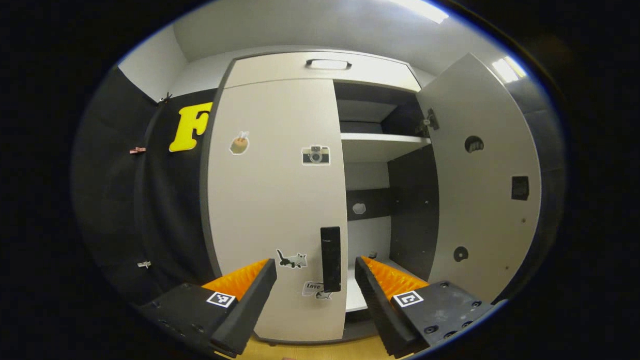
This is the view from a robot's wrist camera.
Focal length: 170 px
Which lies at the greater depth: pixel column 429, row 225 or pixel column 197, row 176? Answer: pixel column 197, row 176
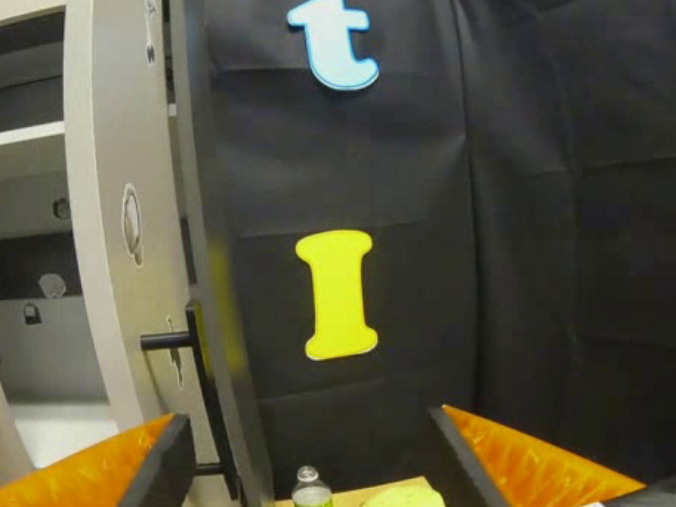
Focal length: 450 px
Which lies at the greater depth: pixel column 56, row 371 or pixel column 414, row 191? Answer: pixel column 414, row 191
